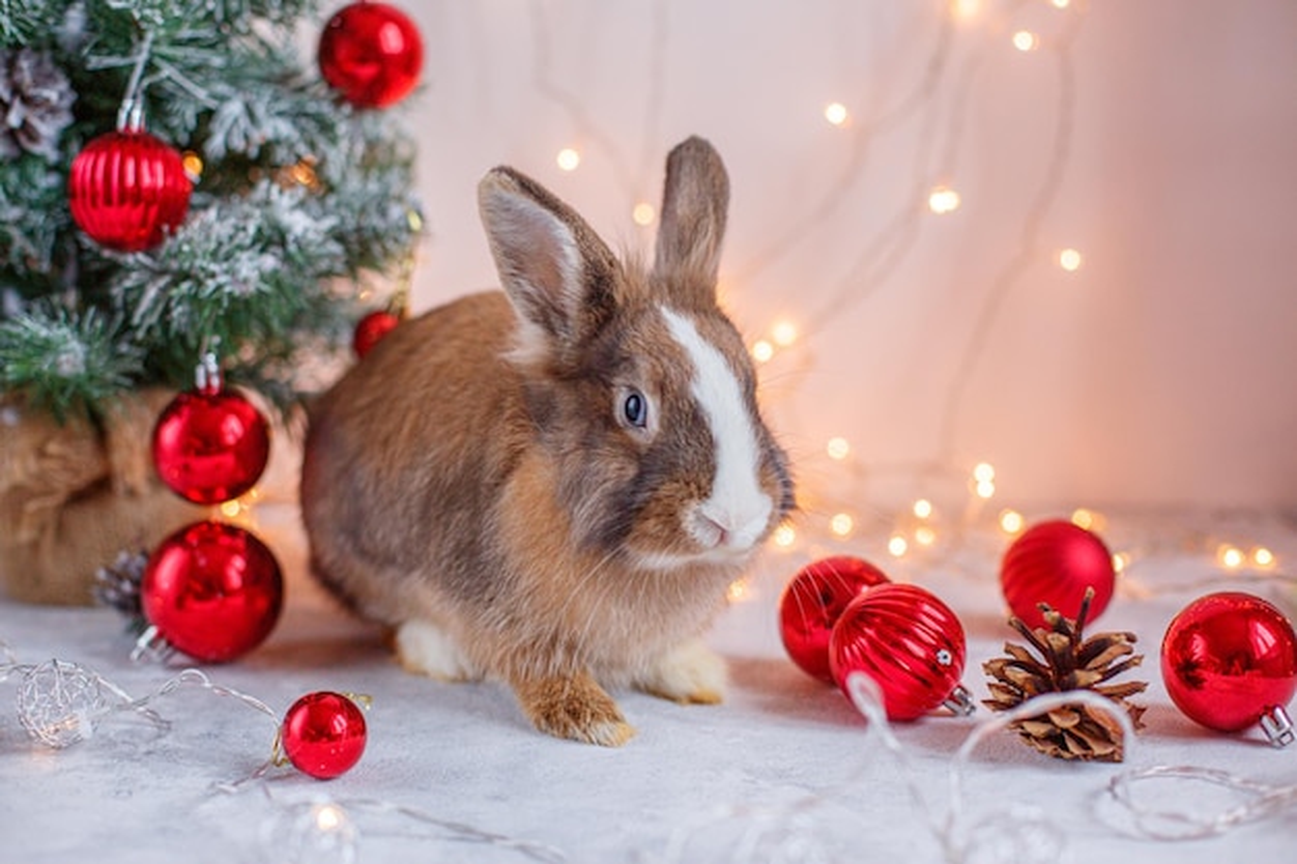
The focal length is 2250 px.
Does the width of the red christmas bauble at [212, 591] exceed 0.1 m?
No.

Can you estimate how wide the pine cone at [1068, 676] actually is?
About 0.059 m.

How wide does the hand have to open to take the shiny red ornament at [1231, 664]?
About 0.053 m.

